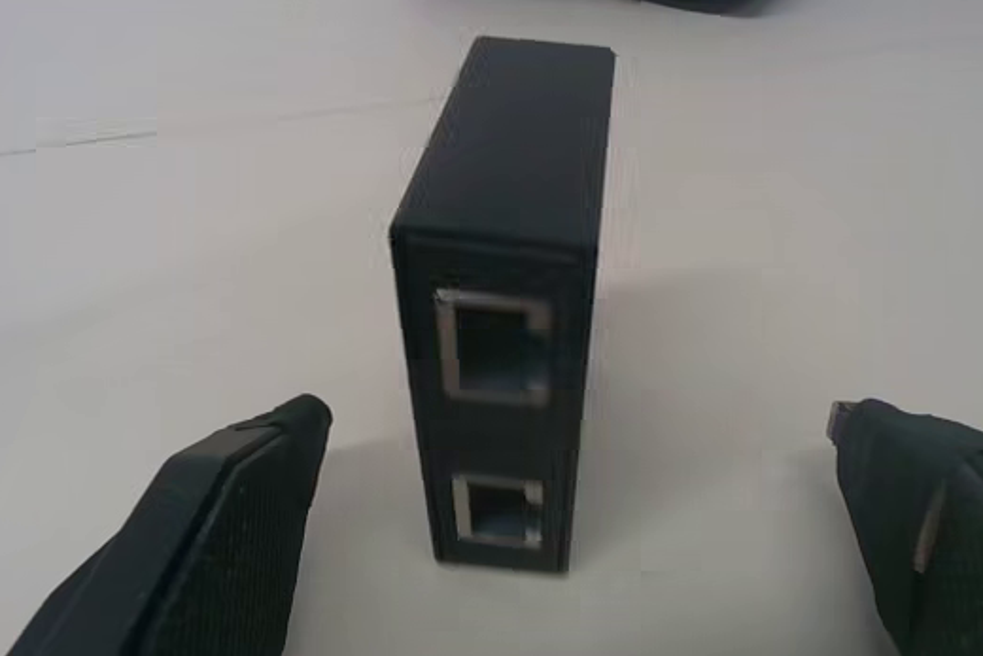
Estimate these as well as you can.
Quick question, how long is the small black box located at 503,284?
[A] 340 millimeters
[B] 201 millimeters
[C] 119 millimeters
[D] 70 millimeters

D

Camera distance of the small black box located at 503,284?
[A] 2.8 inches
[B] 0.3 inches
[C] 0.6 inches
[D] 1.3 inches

A

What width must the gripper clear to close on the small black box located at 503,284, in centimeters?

2.0 centimeters

